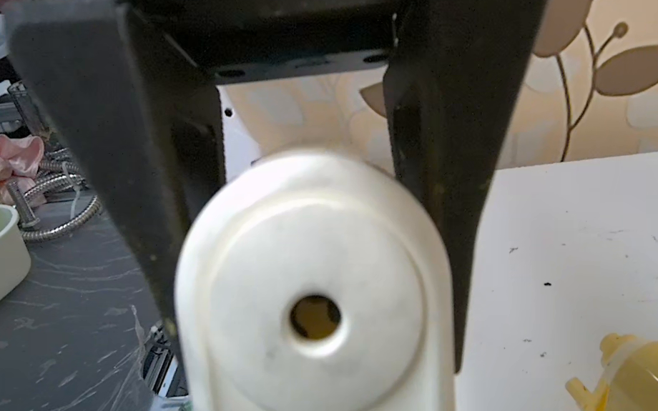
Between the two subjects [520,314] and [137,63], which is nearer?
[137,63]

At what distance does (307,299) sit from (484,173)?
0.045 metres

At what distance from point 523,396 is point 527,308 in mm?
90

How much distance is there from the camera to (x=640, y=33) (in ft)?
1.925

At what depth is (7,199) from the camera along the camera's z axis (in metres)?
0.675

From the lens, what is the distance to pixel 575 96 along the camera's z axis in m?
0.624

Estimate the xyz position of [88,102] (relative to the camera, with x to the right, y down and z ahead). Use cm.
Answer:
(-4.4, -1.7, 9.0)

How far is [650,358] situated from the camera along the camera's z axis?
25.4 centimetres

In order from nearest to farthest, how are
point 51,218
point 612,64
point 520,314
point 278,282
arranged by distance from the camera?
point 278,282, point 520,314, point 612,64, point 51,218

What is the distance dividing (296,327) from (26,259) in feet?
1.915

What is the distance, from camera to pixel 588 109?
631 millimetres

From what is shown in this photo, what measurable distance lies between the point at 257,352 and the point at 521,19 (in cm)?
7.3

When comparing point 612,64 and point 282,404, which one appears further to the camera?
point 612,64

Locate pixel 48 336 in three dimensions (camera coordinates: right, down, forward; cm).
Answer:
(-27.2, 11.9, 46.6)

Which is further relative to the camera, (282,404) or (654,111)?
(654,111)

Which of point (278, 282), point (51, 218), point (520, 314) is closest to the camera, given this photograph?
point (278, 282)

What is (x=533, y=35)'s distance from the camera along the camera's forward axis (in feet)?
0.291

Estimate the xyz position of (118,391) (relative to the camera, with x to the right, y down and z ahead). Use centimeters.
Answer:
(-17.5, 14.5, 39.6)

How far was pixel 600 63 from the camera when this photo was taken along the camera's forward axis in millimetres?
605

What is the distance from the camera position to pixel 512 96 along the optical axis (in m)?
0.094

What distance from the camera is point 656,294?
0.402m

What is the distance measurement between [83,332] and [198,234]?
446 mm

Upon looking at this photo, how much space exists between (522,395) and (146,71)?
34.0 cm
